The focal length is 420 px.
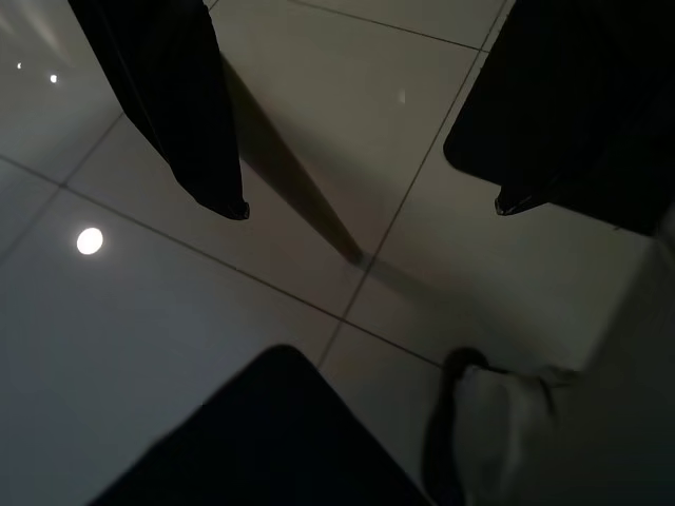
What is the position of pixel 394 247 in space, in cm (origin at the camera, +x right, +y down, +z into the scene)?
(9.5, -2.4, 67.8)

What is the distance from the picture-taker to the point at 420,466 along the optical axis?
1.788ft

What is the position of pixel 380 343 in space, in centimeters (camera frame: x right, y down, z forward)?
(6.5, 12.0, 62.3)

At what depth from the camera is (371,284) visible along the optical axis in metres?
0.651

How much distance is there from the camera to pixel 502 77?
4.29 inches

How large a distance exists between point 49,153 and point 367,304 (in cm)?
73.1

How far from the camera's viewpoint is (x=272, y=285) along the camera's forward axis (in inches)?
26.60

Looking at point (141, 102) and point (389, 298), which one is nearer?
point (141, 102)

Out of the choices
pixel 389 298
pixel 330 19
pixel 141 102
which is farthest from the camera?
pixel 330 19

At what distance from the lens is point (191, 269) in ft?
2.383

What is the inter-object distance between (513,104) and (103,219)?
0.829m

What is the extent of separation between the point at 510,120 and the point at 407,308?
1.748ft

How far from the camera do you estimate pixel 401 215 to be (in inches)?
27.04

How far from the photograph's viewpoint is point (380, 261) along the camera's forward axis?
0.668 m

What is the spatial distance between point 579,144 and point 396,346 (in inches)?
21.44

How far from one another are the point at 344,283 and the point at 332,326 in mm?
70

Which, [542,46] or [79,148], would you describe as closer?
[542,46]

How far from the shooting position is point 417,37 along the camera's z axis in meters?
0.848

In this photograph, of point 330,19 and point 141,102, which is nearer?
point 141,102

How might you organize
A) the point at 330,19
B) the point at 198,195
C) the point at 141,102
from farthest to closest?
the point at 330,19 > the point at 198,195 > the point at 141,102

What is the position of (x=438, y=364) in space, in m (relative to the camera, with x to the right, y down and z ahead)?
(0.148, 0.148, 0.609)

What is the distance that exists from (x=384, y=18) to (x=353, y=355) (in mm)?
702

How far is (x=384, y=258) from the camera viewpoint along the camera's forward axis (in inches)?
26.44
